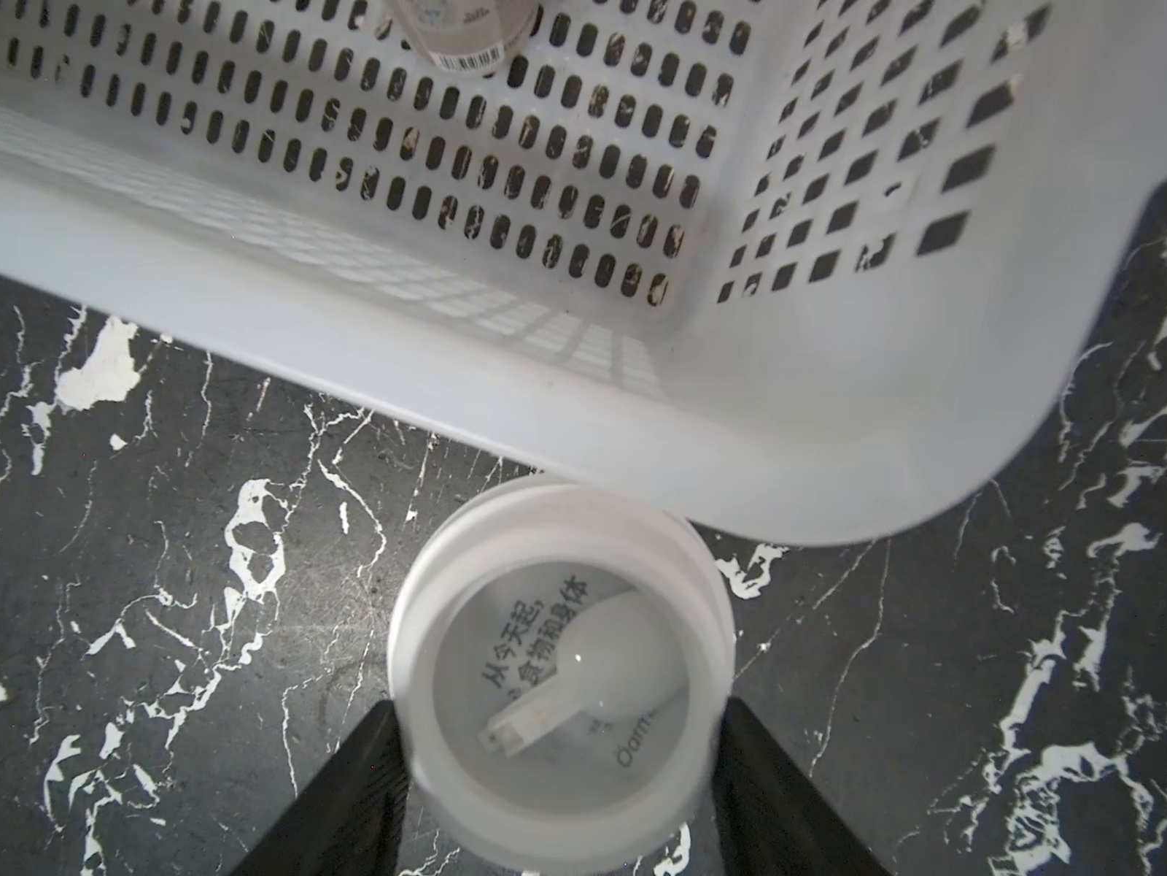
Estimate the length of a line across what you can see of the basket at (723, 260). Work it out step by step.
Physical span: about 16.2 cm
Opposite edges: (2, 271), (1111, 271)
Apparent span = 1111 - 2 = 1109 px
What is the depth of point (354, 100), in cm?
16.7
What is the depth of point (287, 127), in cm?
16.9
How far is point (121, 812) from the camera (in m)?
0.197
